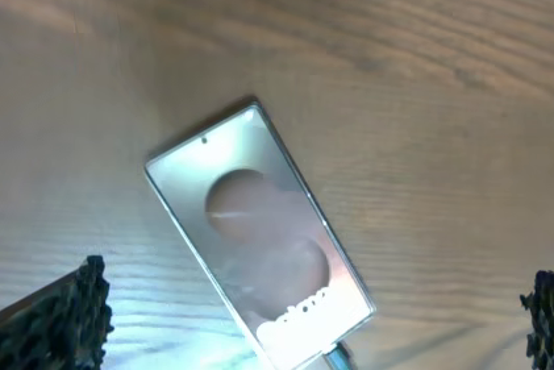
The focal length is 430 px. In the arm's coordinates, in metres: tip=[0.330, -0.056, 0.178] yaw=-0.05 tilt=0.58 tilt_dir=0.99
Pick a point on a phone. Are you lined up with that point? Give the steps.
Phone: pixel (225, 178)
Going straight down, the gripper lands at: (238, 207)
Error right in the picture ≈ -0.008 m
Error up in the picture ≈ 0.018 m
Picture right, in the arm's axes = (cos(yaw), sin(yaw)) = (cos(-0.05), sin(-0.05)) = (0.999, -0.050)
Picture up, in the arm's axes = (-sin(yaw), cos(yaw)) = (0.050, 0.999)
Move = error right × picture right + error up × picture up = -0.008 × (0.999, -0.050) + 0.018 × (0.050, 0.999) = (-0.007, 0.018) m
Target = tip + move = (0.330, -0.056) + (-0.007, 0.018) = (0.323, -0.038) m
Distance to move = √((-0.007)² + 0.018²) = 0.019 m
Lined up (within 0.02 m)? 0.019 < 0.02, so yes
